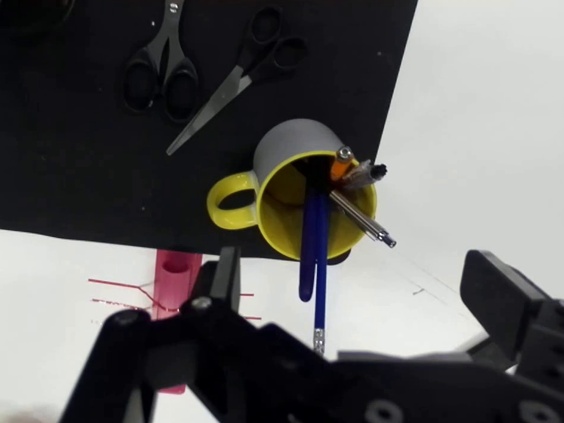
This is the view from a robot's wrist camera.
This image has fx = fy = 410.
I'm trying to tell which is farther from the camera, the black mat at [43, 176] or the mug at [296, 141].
black mat
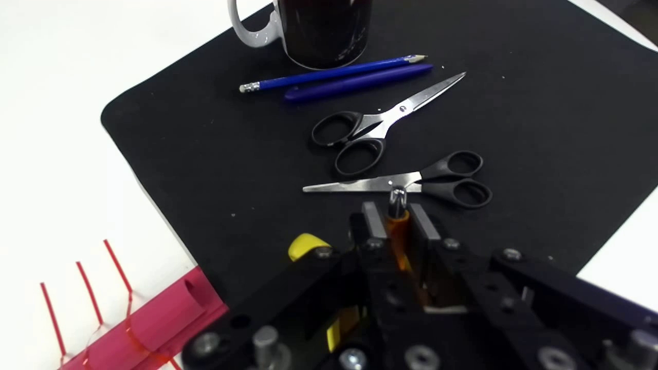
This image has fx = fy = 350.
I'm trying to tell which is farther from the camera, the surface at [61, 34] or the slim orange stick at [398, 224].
surface at [61, 34]
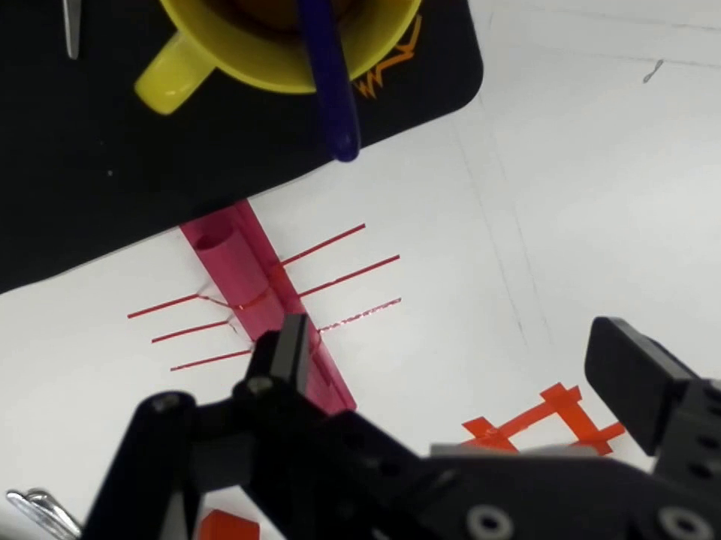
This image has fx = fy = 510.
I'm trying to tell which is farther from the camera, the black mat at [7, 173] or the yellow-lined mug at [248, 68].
black mat
